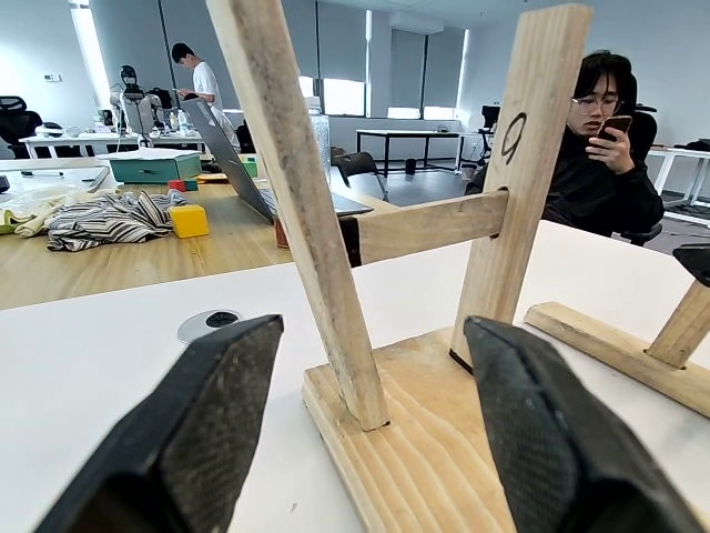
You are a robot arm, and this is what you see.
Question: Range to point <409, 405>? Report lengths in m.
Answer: Roughly 0.202 meters.

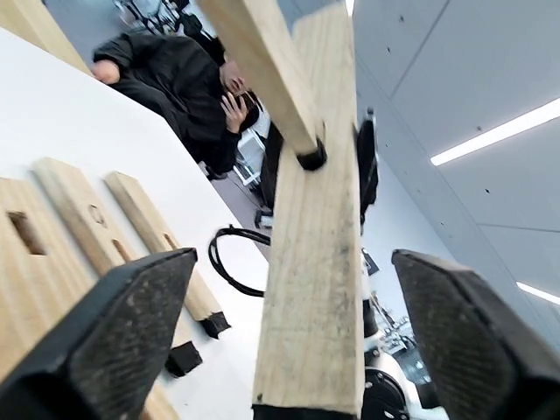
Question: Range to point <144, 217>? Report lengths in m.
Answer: Roughly 0.322 meters.

